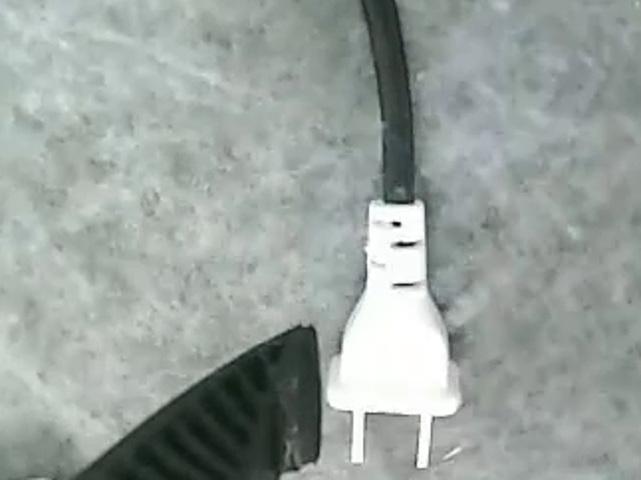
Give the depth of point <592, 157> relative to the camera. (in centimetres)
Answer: 15.2
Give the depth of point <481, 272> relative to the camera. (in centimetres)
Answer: 16.3
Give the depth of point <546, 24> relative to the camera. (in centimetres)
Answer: 14.4
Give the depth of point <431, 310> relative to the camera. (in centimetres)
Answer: 16.4
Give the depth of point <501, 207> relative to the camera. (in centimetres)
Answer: 15.8
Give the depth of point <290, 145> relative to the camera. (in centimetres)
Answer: 15.7
